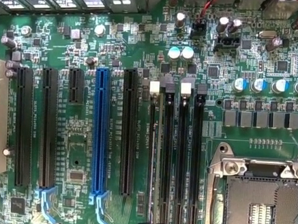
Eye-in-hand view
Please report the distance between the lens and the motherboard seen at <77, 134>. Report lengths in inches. about 7.9 in
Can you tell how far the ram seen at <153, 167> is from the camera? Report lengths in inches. about 7.7 in
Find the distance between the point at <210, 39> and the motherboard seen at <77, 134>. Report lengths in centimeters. about 12.0 cm
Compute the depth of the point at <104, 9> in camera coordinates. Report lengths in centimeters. about 20.0 cm
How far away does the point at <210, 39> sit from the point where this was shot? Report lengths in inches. about 7.8 in
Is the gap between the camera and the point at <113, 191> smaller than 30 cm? yes
